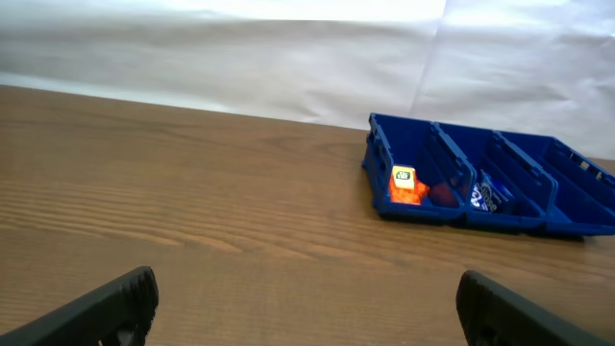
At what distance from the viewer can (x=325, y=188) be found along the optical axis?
0.439 metres

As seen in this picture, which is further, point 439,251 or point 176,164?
point 176,164

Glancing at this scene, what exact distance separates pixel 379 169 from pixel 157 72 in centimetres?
43.8

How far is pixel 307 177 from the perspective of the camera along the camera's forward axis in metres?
0.460

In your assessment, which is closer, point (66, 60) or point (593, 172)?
point (593, 172)

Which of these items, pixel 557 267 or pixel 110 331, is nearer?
pixel 110 331

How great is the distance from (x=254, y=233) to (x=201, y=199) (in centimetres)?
8.8

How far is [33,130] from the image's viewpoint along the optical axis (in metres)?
0.471

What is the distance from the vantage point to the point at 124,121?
0.530 metres

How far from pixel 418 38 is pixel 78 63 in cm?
60.3

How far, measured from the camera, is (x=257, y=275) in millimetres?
302

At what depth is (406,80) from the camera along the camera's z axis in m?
0.546

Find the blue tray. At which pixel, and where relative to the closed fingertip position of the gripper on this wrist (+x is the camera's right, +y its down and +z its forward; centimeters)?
(567, 220), offset (36.3, 2.8, 32.4)

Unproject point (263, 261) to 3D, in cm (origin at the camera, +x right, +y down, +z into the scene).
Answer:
(-3.8, 9.0, 31.7)

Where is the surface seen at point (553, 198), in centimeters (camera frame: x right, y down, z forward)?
(29.9, 2.9, 36.5)

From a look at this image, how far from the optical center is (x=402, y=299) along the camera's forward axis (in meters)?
0.299

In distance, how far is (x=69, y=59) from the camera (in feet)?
1.839

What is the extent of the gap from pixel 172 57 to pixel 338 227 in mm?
425
